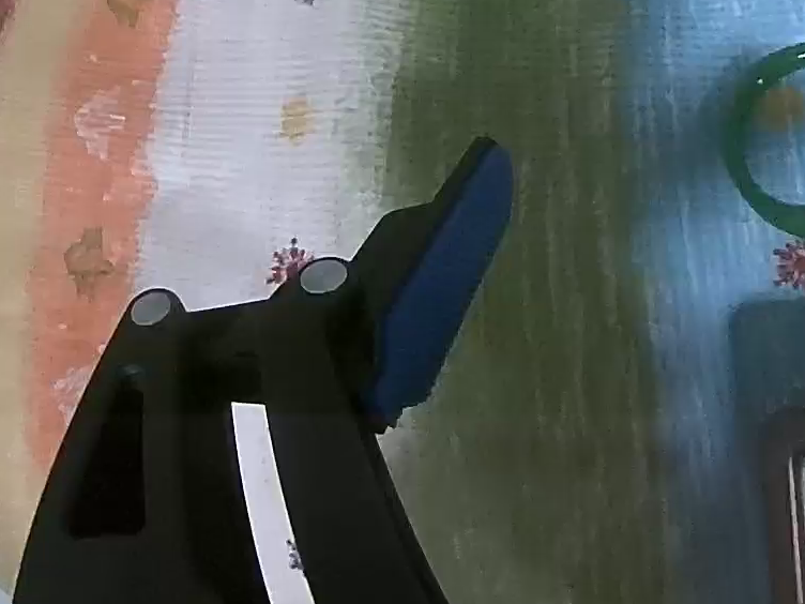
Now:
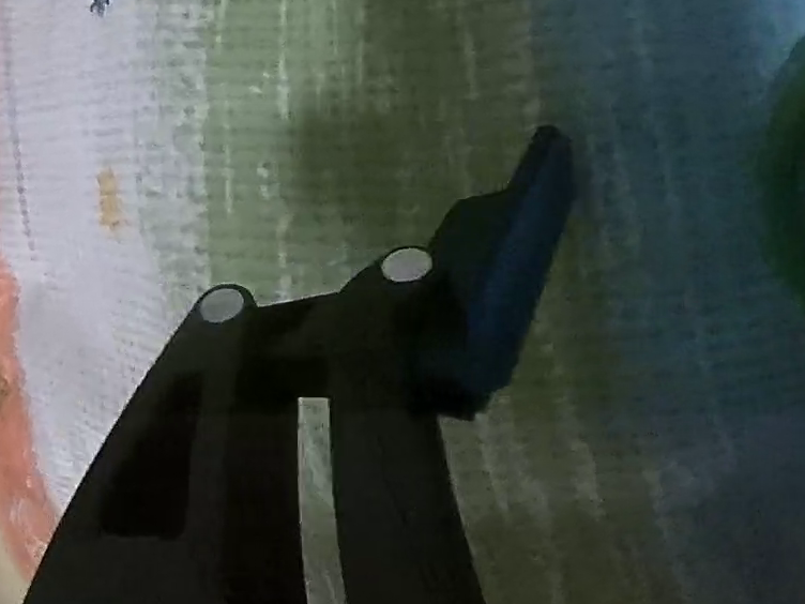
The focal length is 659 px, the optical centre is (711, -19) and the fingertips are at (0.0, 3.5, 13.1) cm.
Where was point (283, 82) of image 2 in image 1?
[453, 57]
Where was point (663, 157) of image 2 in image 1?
[674, 116]
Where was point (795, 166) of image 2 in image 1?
[744, 130]
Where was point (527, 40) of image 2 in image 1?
[606, 49]
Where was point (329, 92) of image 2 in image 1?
[484, 65]
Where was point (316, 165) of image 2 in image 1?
[470, 102]
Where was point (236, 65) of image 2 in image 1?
[422, 44]
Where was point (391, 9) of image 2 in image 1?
[527, 27]
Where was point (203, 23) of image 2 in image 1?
[401, 18]
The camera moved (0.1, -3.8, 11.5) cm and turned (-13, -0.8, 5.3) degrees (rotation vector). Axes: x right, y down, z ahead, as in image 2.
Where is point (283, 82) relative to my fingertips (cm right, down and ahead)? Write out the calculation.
Same point in image 1: (453, 57)
Lens distortion: too large to triangulate
Estimated depth ≈ 12.1 cm
Right of the camera ≈ -9.4 cm
Down from the camera ≈ 2.2 cm
From the fingertips = (right, down, depth) - fingertips = (-9.4, 2.2, 12.1) - (0.0, 3.5, 13.1) = (-9.4, -1.3, -1.0) cm
Between the fingers? no
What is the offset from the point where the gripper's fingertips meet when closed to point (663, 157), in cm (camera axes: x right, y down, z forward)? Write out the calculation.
Same point in image 1: (674, 116)
Lens distortion: small
Without the rotation = (674, 116) rotated by (13, 0.8, -5.3) degrees = (689, -33)
Disparity in y = -33 - 157 = -190 px
Pixels from centre = -33 - (-19) = -14 px
Depth = (focal length * move down - pixels from centre * move ahead) / disparity = (659 * (-3.8) - (-14) * 11.5) / (-190) = (-2504.2 - (-161)) / (-190) = -2343.2 / (-190) = 12.3 cm
Right of the camera = (x - centre x) * depth / focal length = (663 - 711) * 12.3 / 659 = -0.9 cm
Down from the camera = (y - centre y) * depth / focal length = (157 - (-19)) * 12.3 / 659 = 3.3 cm
From the fingertips = (right, down, depth) - fingertips = (-0.9, 3.3, 12.3) - (0.0, 3.5, 13.1) = (-0.9, -0.2, -0.8) cm
Between the fingers? yes
